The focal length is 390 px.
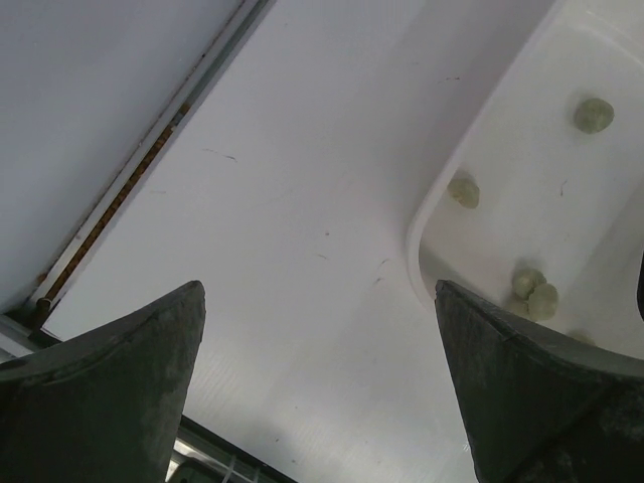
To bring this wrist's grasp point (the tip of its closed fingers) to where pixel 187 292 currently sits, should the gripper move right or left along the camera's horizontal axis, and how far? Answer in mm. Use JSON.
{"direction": "left", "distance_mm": 44}

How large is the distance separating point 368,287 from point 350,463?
0.175 metres

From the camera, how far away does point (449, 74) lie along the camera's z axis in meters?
0.376

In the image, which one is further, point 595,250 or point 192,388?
point 595,250

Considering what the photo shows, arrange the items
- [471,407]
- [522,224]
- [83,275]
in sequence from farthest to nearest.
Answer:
[522,224] > [83,275] > [471,407]

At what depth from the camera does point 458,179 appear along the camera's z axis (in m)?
0.375

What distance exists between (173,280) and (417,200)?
0.783 feet

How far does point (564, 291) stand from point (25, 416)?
445 mm

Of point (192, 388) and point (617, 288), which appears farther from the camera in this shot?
point (617, 288)

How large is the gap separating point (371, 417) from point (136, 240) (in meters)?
0.278

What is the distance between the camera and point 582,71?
392mm

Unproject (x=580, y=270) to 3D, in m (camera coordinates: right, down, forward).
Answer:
(0.262, 0.029, 0.398)

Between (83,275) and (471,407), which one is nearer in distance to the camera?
(471,407)

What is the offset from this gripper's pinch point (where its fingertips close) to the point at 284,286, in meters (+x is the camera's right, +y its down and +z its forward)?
(-0.036, 0.023, 0.217)

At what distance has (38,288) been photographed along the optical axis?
36.2 cm

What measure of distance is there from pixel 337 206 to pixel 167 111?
0.609 feet

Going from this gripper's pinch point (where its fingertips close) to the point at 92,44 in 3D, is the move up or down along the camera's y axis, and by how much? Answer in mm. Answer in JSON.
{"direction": "up", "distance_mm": 139}

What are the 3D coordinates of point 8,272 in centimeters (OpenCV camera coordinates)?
(-26.2, 2.5, 32.1)

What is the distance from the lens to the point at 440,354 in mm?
387

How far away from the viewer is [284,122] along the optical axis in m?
0.360

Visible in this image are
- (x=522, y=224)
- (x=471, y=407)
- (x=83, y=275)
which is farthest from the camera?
(x=522, y=224)

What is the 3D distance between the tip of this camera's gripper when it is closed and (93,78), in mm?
226

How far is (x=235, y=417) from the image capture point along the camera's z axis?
1.201 ft

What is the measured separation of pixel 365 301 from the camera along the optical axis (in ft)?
1.234

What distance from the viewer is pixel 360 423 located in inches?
14.99

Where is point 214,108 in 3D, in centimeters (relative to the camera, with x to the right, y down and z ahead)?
(-10.0, -12.1, 35.3)

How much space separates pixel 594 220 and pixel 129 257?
1.497 ft
